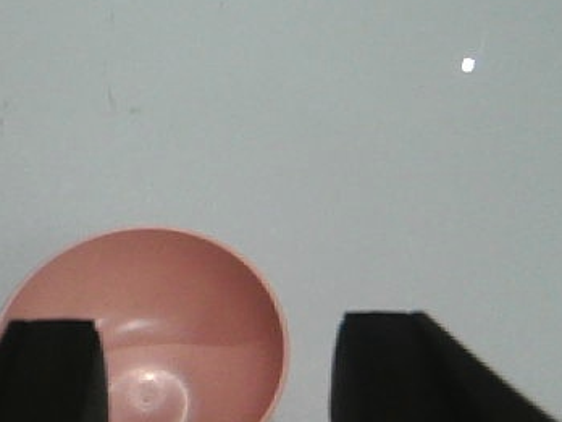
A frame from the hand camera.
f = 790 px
<question>what depth is the point at column 431, row 408 at
Report lengths in inches.</question>
<answer>3.8 inches.</answer>
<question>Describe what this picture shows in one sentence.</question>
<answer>A wrist camera view shows two dark gripper fingers at the bottom edge and an empty pink bowl on a plain pale grey surface.</answer>
<question>How far is the point at column 546, row 28 from where the picture was taken, in inches?</question>
<answer>25.2 inches.</answer>
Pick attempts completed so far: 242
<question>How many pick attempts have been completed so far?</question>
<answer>242 pick attempts</answer>
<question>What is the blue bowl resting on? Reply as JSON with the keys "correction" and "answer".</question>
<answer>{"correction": "The bowl is pink, not blue.", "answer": "a pale grey surface"}</answer>
<question>Does the camera see the point at column 210, row 201 from a shorter distance than the empty pink bowl at column 149, row 354? Return a boolean.</question>
<answer>False</answer>
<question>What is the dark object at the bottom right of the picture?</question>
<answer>A gripper finger</answer>
